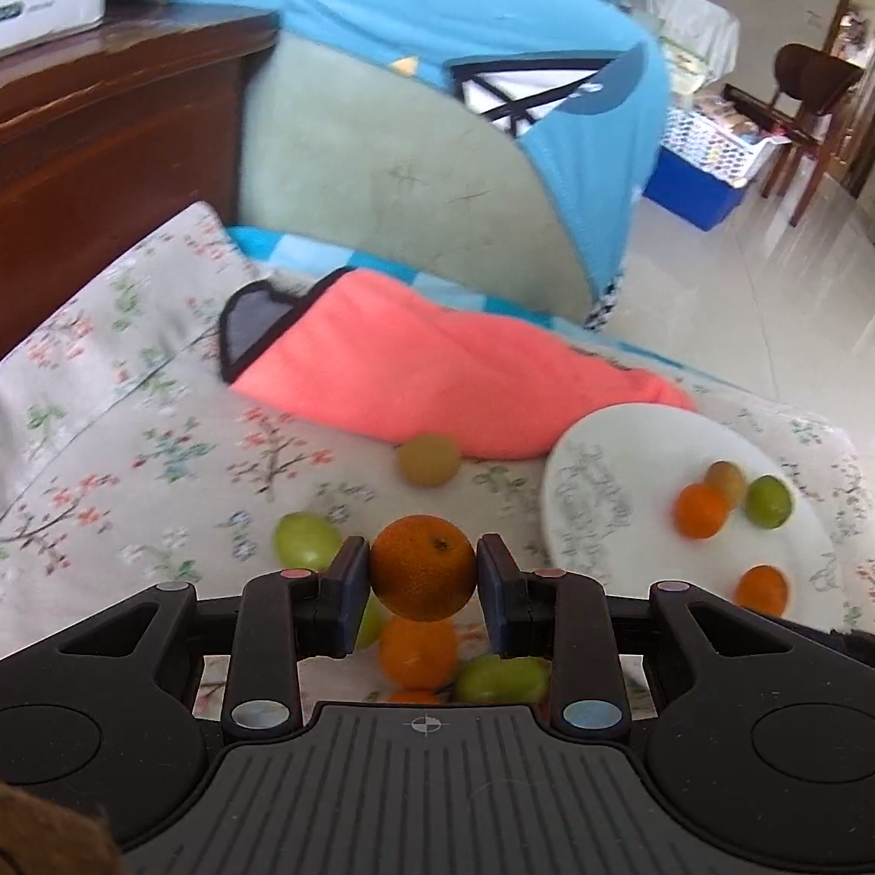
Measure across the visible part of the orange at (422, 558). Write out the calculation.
True span ≈ 2.7 cm
Endpoints: (422, 515), (422, 621)
Apparent span = 621 - 515 = 106 px
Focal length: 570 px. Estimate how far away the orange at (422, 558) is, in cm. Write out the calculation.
Distance = focal length * true span / apparent span = 570 * 2.7 / 106 = 14.5 cm
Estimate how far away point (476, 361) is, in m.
0.325
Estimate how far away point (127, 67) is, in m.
0.231
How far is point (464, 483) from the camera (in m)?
0.292
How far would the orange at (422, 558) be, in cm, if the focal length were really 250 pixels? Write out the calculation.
Distance = focal length * true span / apparent span = 250 * 2.7 / 106 = 6.4 cm
